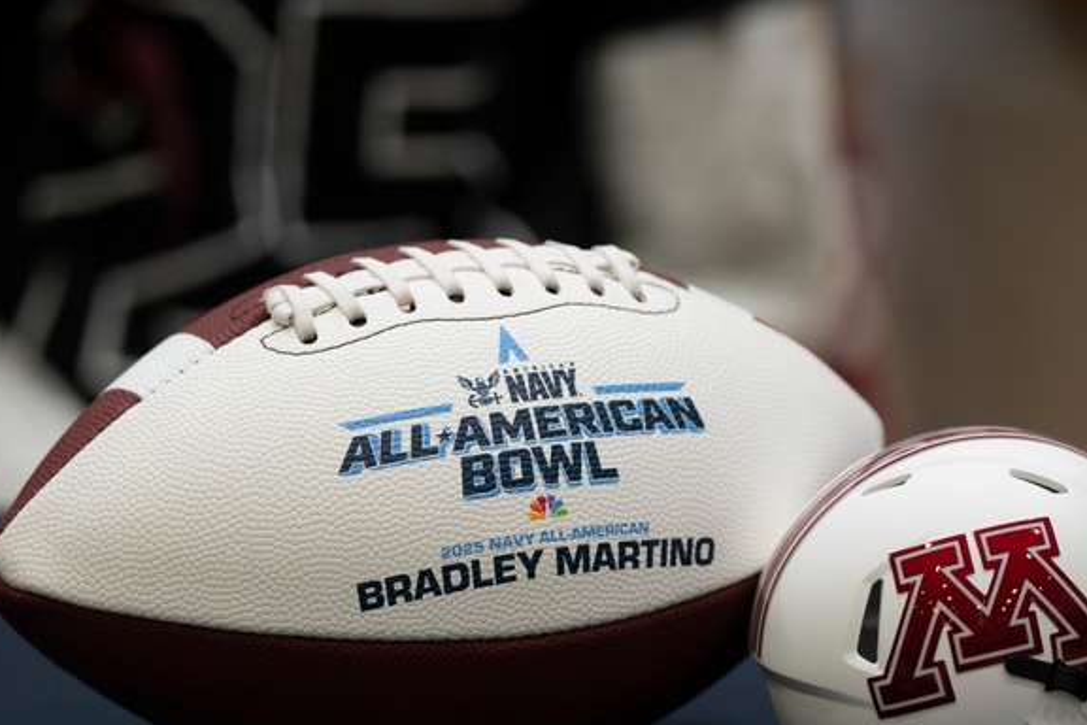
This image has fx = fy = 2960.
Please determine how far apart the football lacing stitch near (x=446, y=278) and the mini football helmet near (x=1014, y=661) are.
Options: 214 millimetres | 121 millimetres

214 millimetres

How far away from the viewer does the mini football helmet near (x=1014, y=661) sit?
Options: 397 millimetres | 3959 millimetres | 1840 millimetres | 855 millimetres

855 millimetres

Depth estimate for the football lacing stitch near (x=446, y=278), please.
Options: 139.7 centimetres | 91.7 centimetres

91.7 centimetres

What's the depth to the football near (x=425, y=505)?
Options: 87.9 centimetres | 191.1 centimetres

87.9 centimetres

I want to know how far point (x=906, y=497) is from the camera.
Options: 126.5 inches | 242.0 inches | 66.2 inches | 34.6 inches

34.6 inches

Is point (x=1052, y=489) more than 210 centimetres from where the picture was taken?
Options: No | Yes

No

